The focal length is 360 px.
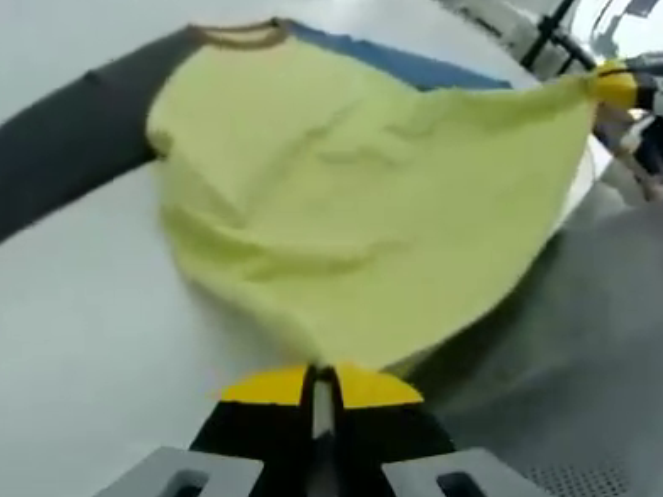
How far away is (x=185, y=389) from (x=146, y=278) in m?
0.070

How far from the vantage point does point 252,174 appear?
253 millimetres

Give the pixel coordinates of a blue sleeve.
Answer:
(413,66)

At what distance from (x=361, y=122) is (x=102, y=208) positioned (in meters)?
0.231

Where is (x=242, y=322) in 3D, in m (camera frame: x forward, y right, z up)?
(0.198, -0.050, -0.042)

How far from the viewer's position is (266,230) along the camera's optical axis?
21.8 centimetres

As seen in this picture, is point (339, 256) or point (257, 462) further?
point (339, 256)

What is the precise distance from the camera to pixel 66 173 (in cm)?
20.6

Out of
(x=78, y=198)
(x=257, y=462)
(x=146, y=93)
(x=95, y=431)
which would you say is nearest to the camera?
(x=257, y=462)

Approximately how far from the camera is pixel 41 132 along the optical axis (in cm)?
21.2

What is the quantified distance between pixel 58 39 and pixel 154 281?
351 mm

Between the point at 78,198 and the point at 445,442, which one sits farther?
the point at 78,198

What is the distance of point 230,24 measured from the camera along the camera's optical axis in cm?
38.6

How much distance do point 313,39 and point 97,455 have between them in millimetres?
488

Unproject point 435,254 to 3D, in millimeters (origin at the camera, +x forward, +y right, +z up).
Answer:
(226, 67, -5)

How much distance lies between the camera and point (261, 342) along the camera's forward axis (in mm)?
196

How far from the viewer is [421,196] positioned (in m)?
0.253

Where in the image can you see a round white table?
(16, 342)

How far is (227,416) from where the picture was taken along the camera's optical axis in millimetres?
84

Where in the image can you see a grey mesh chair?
[591,376]
